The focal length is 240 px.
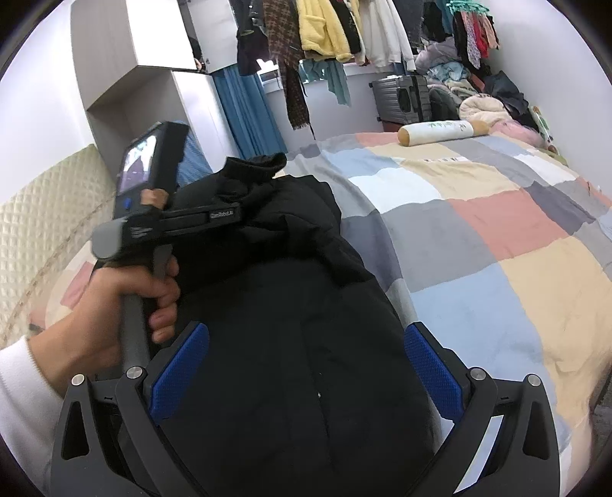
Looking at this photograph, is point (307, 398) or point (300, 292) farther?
point (300, 292)

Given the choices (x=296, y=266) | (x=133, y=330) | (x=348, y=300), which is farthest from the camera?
(x=296, y=266)

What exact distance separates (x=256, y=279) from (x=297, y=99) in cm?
127.9

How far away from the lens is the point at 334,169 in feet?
1.909

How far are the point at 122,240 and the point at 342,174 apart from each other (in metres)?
0.511

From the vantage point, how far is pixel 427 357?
83 mm

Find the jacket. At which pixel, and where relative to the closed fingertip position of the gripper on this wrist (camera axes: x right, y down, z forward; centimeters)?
[290, 363], offset (-1.3, 5.9, 6.4)

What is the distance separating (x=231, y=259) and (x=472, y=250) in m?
0.320

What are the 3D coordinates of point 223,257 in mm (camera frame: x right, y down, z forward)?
(-98, 3, 279)

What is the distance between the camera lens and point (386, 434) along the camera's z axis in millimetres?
117

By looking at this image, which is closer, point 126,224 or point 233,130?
point 126,224

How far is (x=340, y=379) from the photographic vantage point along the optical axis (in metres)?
0.168

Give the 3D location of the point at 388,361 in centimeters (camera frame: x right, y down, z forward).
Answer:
(6.6, 8.3, 16.3)

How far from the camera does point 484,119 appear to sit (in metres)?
1.014

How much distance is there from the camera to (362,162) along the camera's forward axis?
58.2cm

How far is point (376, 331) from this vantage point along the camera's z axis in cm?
18.9

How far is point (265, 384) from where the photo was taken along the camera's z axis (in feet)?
0.582

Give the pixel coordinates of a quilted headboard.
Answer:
(41, 218)

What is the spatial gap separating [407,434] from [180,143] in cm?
27.3
